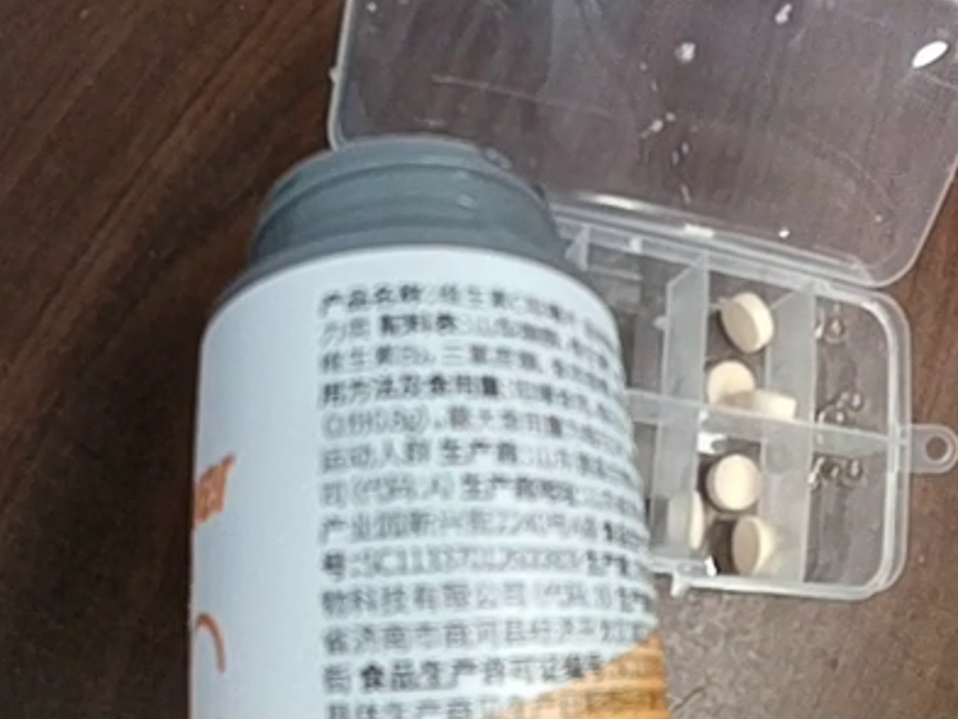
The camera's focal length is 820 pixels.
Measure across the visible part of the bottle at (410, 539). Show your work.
Physical span ≈ 4.5 cm
Endpoints: (193, 539), (644, 539)
Span in the image = 644 − 193 = 451 px
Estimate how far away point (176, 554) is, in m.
0.149
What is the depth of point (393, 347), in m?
0.076
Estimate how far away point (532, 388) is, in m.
0.077
